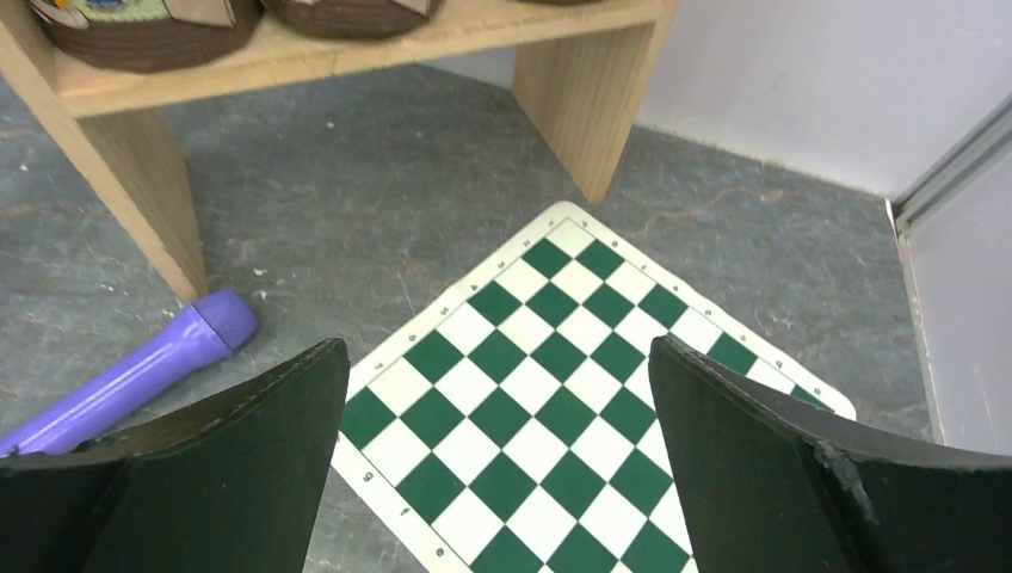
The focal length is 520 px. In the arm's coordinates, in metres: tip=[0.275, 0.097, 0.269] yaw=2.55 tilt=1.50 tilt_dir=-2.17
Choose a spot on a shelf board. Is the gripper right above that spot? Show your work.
Shelf board: at (285, 59)
Spot straight below the gripper: (464, 526)
Gap right in the picture ≈ -0.119 m
Gap up in the picture ≈ 0.196 m
Picture right, in the arm's axes = (cos(yaw), sin(yaw)) = (cos(2.55), sin(2.55)) = (-0.830, 0.558)
Picture up, in the arm's axes = (-sin(yaw), cos(yaw)) = (-0.558, -0.830)
Move = gap right * picture right + gap up * picture up = -0.119 * (-0.830, 0.558) + 0.196 * (-0.558, -0.830) = (-0.011, -0.229) m
Goal = tip + move = (0.275, 0.097) + (-0.011, -0.229) = (0.264, -0.132) m
Distance to move = sqrt((-0.011)^2 + (-0.229)^2) = 0.229 m
Lined up (within 0.02 m)? 0.229 >= 0.02, so no
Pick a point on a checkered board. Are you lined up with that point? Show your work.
Checkered board: at (500, 456)
Spot straight below the gripper: (464, 526)
Gap right in the picture ≈ 0.025 m
Gap up in the picture ≈ 0.049 m
Picture right, in the arm's axes = (cos(yaw), sin(yaw)) = (cos(2.55), sin(2.55)) = (-0.830, 0.558)
Picture up, in the arm's axes = (-sin(yaw), cos(yaw)) = (-0.558, -0.830)
Move = gap right * picture right + gap up * picture up = 0.025 * (-0.830, 0.558) + 0.049 * (-0.558, -0.830) = (-0.048, -0.027) m
Goal = tip + move = (0.275, 0.097) + (-0.048, -0.027) = (0.227, 0.070) m
Distance to move = sqrt((-0.048)^2 + (-0.027)^2) = 0.055 m
Lined up (within 0.02 m)? 0.055 >= 0.02, so no
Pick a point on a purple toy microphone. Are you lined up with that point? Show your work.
Purple toy microphone: at (213, 327)
Spot straight below the gripper: (464, 526)
Gap right in the picture ≈ -0.191 m
Gap up in the picture ≈ 0.120 m
Picture right, in the arm's axes = (cos(yaw), sin(yaw)) = (cos(2.55), sin(2.55)) = (-0.830, 0.558)
Picture up, in the arm's axes = (-sin(yaw), cos(yaw)) = (-0.558, -0.830)
Move = gap right * picture right + gap up * picture up = -0.191 * (-0.830, 0.558) + 0.120 * (-0.558, -0.830) = (0.092, -0.206) m
Goal = tip + move = (0.275, 0.097) + (0.092, -0.206) = (0.367, -0.109) m
Distance to move = sqrt(0.092^2 + (-0.206)^2) = 0.226 m
Lined up (within 0.02 m)? 0.226 >= 0.02, so no
